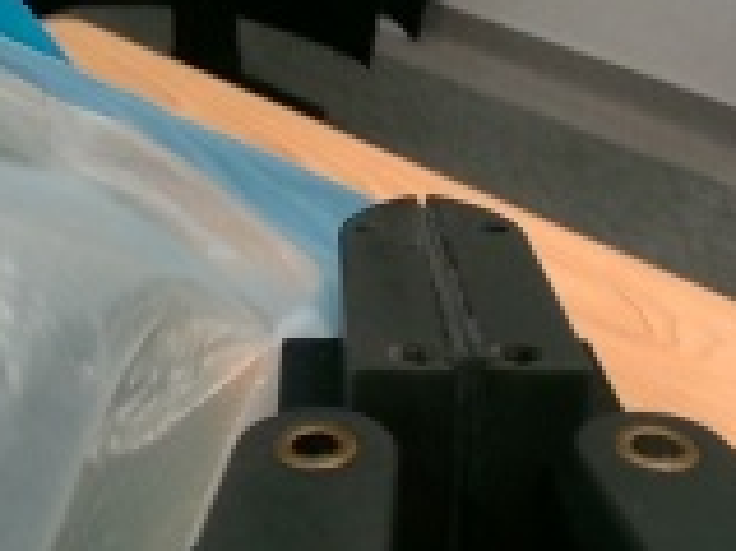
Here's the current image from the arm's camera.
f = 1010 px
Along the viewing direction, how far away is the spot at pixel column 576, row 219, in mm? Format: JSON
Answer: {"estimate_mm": 1608}
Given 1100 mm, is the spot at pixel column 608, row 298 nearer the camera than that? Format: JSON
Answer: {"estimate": true}
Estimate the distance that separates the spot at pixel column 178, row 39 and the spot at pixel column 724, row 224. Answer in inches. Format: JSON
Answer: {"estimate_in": 37.4}
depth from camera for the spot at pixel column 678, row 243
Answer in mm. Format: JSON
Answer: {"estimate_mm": 1574}
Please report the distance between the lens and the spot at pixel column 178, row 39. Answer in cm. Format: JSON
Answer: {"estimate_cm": 169.6}
